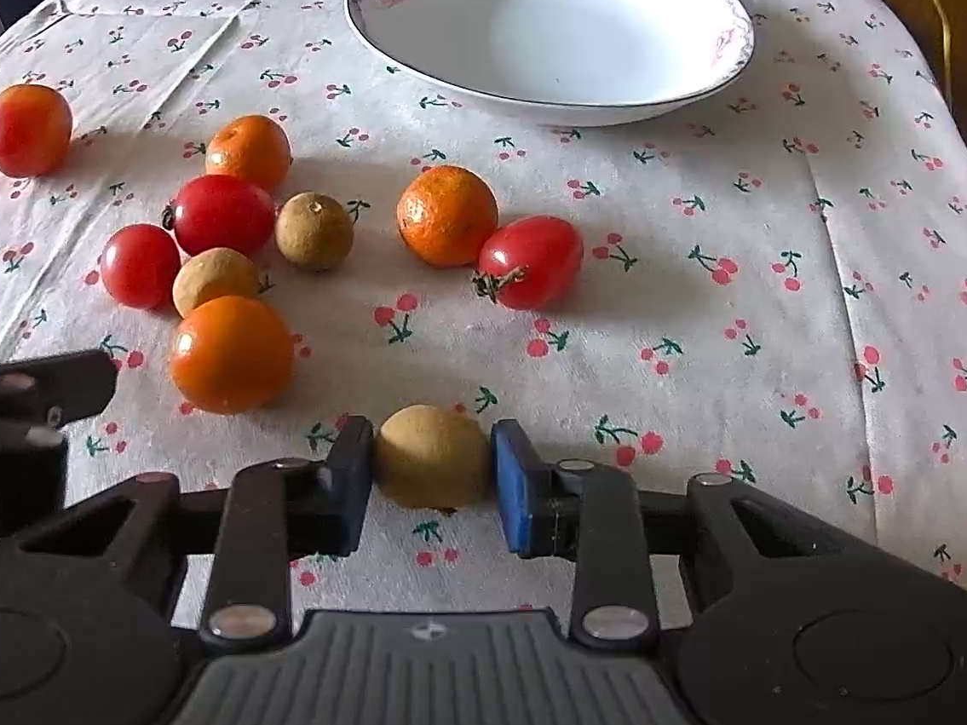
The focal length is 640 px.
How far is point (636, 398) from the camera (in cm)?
17.8
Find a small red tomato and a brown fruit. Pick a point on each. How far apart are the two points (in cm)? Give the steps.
Small red tomato: pixel (530, 261), depth ≈ 18.6 cm
Brown fruit: pixel (430, 450), depth ≈ 13.3 cm
Gap in the image plane ≈ 5.2 cm
Depth gap = 18.6 - 13.3 = 5.3 cm
Distance = √(gap in the image plane² + depth gap²) = √(5.2² + 5.3²) = 7.4 cm
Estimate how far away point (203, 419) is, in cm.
18.0
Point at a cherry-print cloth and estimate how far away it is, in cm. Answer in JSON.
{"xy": [799, 307], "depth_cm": 19.3}
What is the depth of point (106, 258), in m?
0.20
